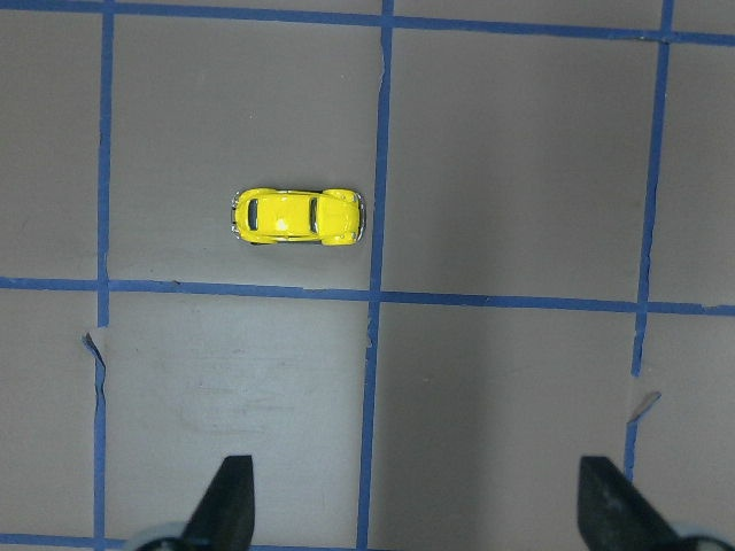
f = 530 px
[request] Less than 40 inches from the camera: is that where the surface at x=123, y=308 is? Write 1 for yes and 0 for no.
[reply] 1
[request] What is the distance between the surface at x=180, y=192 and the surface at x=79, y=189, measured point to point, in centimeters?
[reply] 8.8 centimeters
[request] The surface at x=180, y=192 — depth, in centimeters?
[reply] 46.7 centimeters
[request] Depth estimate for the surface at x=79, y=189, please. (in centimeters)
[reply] 46.5 centimeters
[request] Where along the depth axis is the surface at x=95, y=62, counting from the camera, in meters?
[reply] 0.458 meters
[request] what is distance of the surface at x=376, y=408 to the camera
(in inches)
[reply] 19.0 inches
